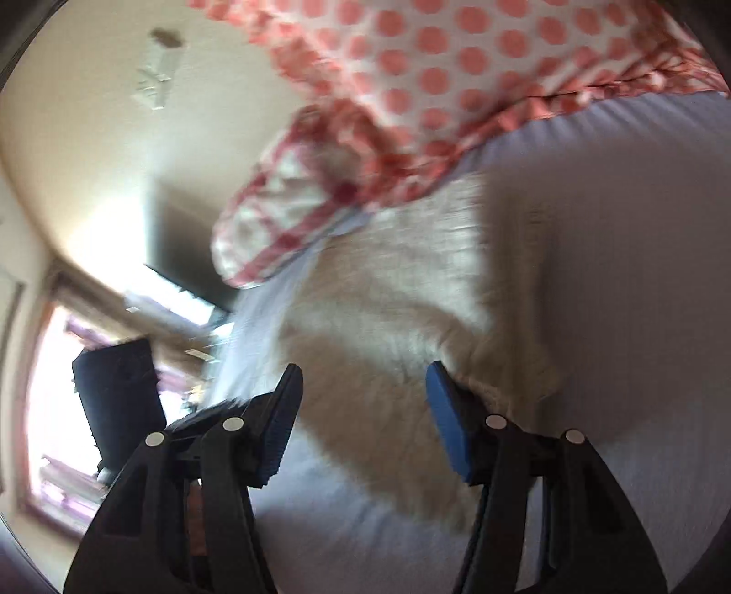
Comparing the point at (589, 252) and the point at (299, 122), the more distant object is the point at (299, 122).
Of the point at (554, 354) and the point at (345, 204), the one with the larger depth is the point at (345, 204).
Between the point at (579, 379) and the point at (167, 165), the lens is nearest to the point at (579, 379).
